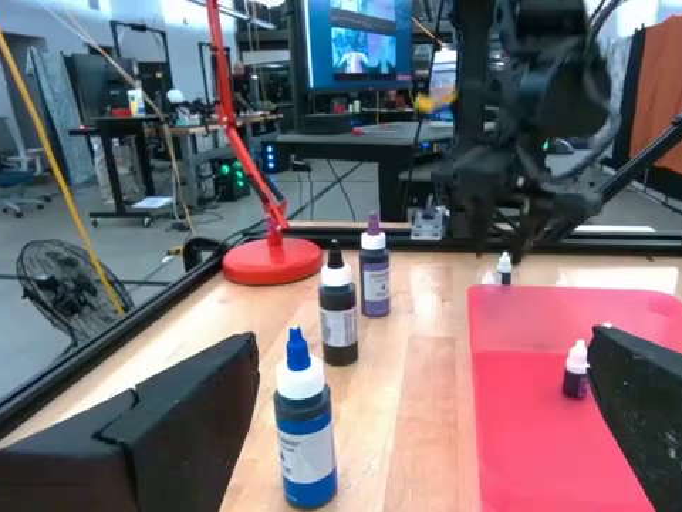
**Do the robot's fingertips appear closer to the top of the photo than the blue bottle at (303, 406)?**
Yes.

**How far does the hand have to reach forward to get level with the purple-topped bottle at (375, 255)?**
Approx. 39.0 cm.

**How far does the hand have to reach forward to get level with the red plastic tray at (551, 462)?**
Approx. 16.0 cm.

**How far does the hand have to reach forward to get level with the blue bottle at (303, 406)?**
Approx. 12.5 cm.

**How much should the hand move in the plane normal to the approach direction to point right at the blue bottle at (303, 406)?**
Left 5.4 cm, down 11.5 cm.

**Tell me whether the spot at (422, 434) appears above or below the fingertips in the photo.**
Below.

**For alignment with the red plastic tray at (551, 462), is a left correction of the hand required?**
No.

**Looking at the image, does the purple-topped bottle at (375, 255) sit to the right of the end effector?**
No.

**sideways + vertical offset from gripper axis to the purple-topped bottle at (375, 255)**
Left 1.4 cm, down 11.5 cm.

